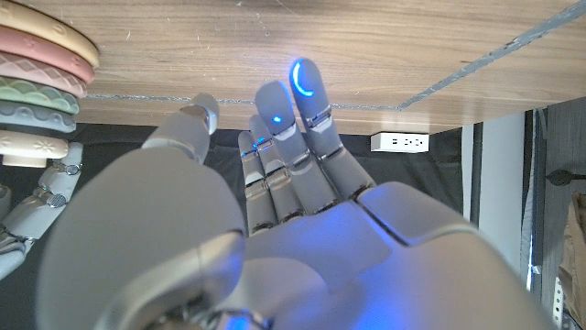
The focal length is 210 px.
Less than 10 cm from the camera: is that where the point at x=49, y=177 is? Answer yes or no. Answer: no
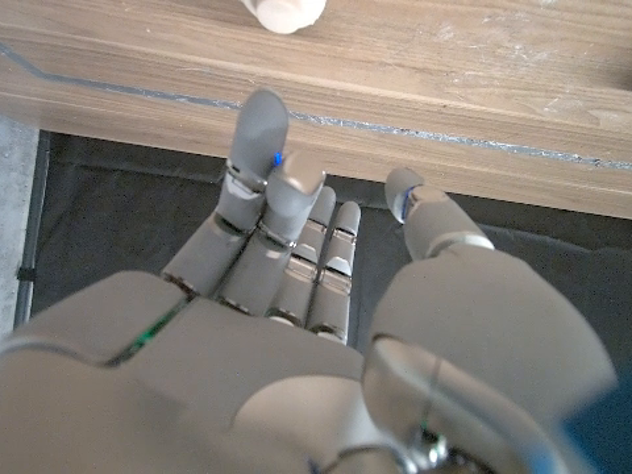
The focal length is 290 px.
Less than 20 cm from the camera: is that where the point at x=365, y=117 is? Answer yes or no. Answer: no
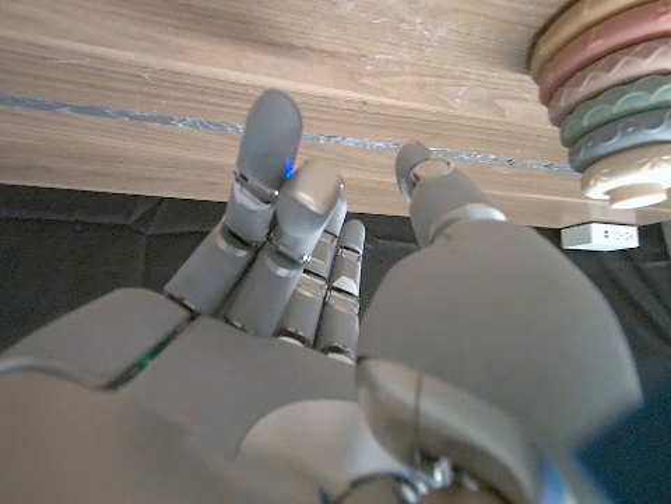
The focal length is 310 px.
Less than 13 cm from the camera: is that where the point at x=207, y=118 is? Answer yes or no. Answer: no
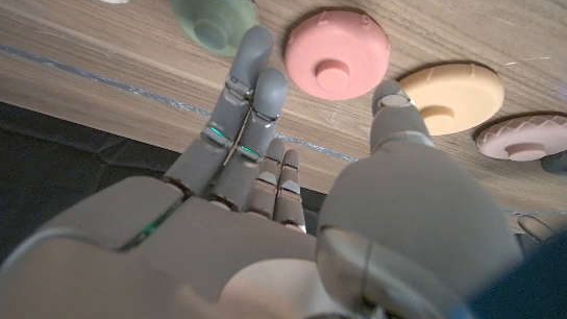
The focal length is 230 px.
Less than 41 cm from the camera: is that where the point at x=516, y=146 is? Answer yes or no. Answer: yes
